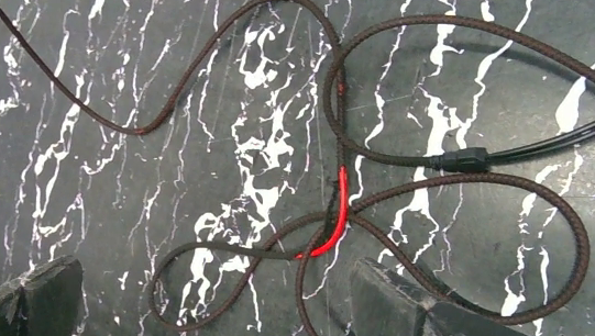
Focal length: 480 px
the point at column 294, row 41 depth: 319 mm
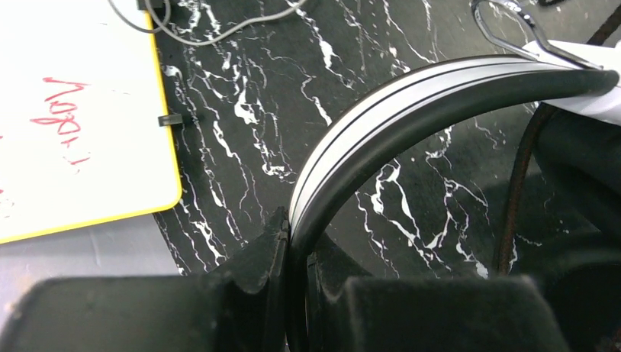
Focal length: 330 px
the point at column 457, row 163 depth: 297 mm
